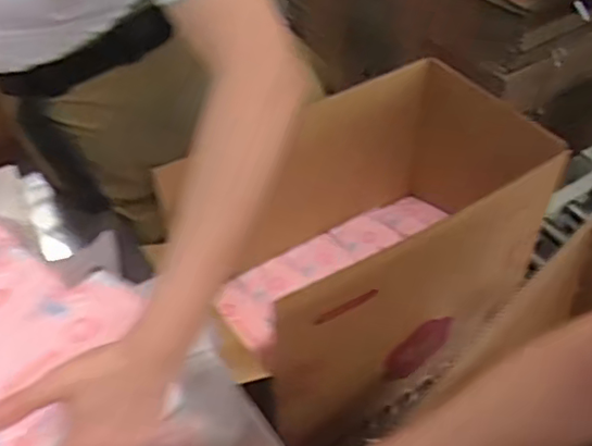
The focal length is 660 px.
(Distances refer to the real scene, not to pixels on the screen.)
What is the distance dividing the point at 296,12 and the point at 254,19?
1.805 metres

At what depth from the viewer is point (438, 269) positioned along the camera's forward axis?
31.60 inches

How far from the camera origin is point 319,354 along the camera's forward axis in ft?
2.521

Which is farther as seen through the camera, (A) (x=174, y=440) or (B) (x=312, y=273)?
(B) (x=312, y=273)

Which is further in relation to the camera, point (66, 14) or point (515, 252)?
point (515, 252)

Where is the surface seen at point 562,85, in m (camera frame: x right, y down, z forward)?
(0.664, -0.343, 1.632)

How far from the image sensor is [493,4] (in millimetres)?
1422

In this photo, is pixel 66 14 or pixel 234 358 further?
pixel 234 358

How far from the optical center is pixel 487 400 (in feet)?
1.411

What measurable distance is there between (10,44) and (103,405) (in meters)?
0.360

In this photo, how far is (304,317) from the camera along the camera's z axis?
0.710m

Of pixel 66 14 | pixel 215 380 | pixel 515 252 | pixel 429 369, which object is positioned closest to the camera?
pixel 66 14

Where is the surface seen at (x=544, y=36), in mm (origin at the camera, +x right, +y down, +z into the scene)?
(542, -406, 1429)

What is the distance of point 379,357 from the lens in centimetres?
84.2

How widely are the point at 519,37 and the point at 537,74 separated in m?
0.189

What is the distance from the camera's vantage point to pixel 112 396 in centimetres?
50.2

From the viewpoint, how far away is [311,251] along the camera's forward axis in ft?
3.441

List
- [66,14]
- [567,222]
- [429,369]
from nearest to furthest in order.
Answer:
[66,14] → [429,369] → [567,222]

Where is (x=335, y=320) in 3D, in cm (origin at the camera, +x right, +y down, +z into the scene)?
(4.4, 11.0, 74.1)

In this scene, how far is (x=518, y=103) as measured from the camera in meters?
1.602

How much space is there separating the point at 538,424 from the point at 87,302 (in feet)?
1.225

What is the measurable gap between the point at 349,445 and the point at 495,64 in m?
0.901

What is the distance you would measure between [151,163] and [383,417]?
521mm
